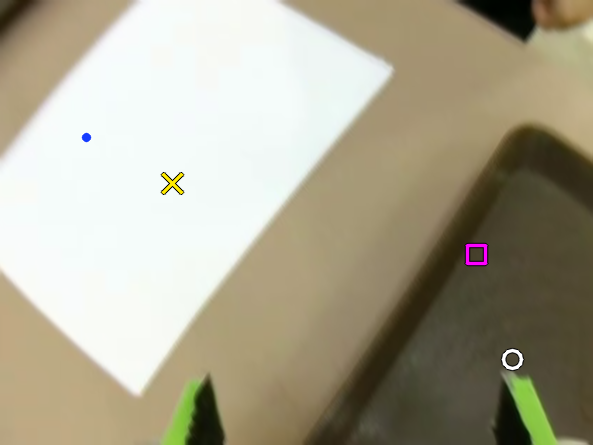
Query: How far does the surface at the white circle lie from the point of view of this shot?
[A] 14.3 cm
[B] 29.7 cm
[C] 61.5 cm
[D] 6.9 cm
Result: B
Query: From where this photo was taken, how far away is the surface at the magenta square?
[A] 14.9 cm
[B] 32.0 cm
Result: B
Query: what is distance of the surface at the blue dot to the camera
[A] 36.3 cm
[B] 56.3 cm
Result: A
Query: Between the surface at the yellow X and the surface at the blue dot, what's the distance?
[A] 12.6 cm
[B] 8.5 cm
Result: B
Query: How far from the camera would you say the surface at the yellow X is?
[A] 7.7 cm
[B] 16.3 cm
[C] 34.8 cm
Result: C
